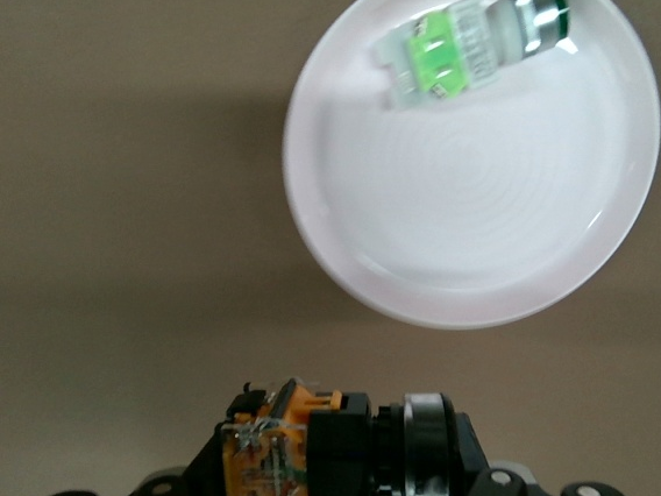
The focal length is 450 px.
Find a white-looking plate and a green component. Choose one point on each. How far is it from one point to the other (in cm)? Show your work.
White-looking plate: at (463, 212), depth ≈ 25.2 cm
Green component: at (433, 47), depth ≈ 19.3 cm
Offset in the image plane ≈ 6.9 cm
Depth offset = 25.2 - 19.3 = 5.9 cm
Straight-line distance = √(offset in the image plane² + depth offset²) = √(6.9² + 5.9²) = 9.1 cm
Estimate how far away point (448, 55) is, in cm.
19.4
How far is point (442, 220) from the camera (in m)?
0.255
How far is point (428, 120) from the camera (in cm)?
23.4
